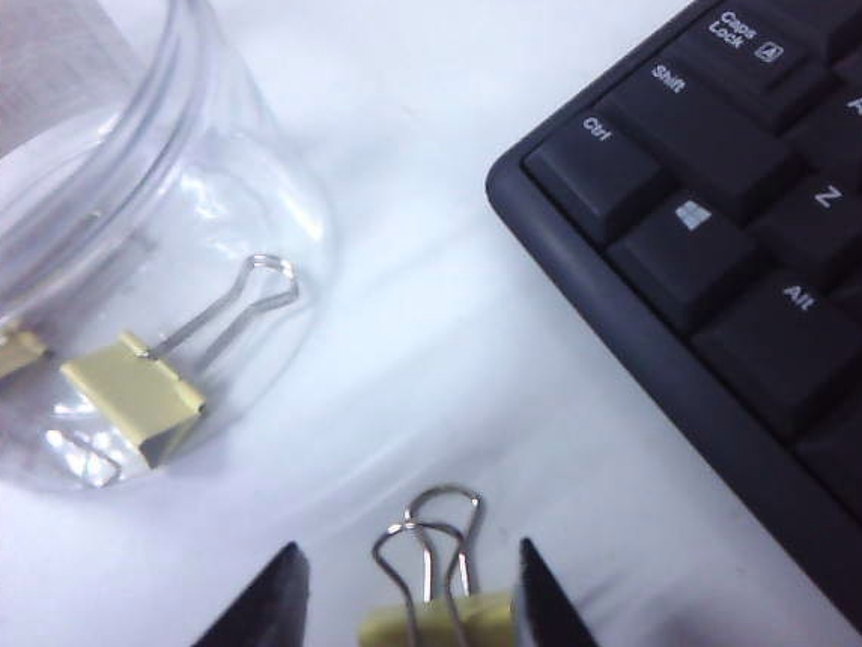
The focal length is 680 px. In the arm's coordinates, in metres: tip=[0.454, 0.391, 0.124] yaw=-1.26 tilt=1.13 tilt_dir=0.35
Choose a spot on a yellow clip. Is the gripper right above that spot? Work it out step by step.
Yellow clip: at (137, 391)
Where the gripper would land: (448, 590)
Gap right in the picture ≈ -0.067 m
Gap up in the picture ≈ 0.038 m
Picture right, in the arm's axes = (cos(yaw), sin(yaw)) = (cos(-1.26), sin(-1.26)) = (0.306, -0.952)
Picture up, in the arm's axes = (-sin(yaw), cos(yaw)) = (0.952, 0.306)
Move = gap right * picture right + gap up * picture up = -0.067 * (0.306, -0.952) + 0.038 * (0.952, 0.306) = (0.016, 0.075) m
Goal = tip + move = (0.454, 0.391) + (0.016, 0.075) = (0.470, 0.466) m
Distance to move = sqrt(0.016^2 + 0.075^2) = 0.077 m
Lined up (within 0.02 m)? 0.077 >= 0.02, so no
